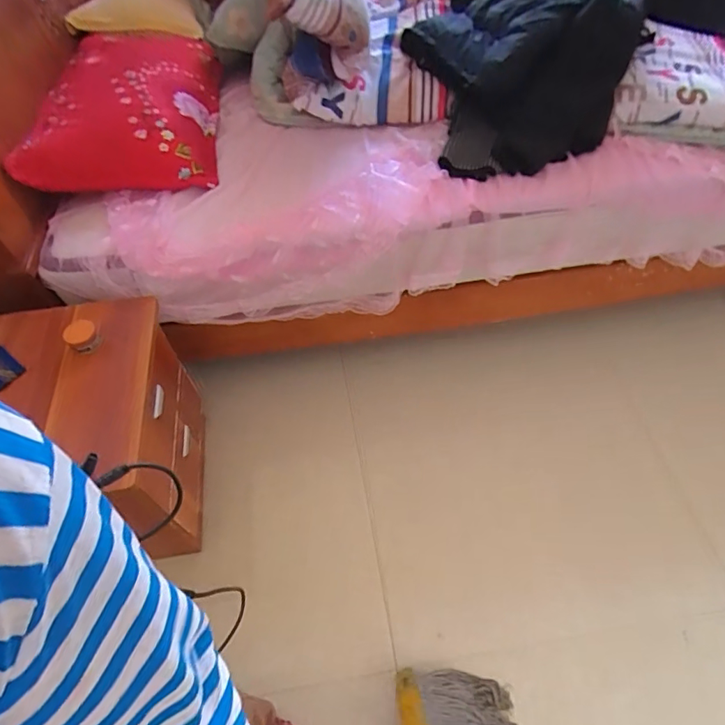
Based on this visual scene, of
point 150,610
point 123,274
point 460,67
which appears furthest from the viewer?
point 460,67

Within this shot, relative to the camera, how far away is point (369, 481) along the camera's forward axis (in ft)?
4.429

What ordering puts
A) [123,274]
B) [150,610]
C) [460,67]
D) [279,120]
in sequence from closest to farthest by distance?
[150,610], [123,274], [460,67], [279,120]

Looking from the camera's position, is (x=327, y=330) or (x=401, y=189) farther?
(x=327, y=330)

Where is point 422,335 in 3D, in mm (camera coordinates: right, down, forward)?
(173, -77, 1398)

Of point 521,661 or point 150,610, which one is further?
point 521,661

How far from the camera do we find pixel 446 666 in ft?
3.403

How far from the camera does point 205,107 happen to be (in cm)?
122.4

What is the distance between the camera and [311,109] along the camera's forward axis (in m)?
1.222

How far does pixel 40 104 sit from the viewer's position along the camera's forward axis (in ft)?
3.656

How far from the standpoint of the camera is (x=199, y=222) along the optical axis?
1.043 metres

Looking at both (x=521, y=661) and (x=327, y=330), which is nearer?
(x=521, y=661)

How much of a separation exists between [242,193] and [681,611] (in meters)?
1.385

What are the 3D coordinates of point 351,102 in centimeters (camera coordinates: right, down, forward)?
(-2.8, -65.2, 121.0)

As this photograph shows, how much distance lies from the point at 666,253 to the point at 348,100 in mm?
898

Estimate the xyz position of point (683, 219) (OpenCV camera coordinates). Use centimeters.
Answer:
(73.9, -32.8, 113.1)

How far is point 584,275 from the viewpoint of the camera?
50.62 inches

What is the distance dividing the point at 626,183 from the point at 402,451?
86.5 centimetres

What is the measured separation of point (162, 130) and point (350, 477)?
3.225 ft

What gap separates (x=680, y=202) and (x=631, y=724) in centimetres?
110.7

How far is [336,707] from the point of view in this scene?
1.026m

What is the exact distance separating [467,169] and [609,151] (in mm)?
333

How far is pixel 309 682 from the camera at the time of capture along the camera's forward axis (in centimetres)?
104.5
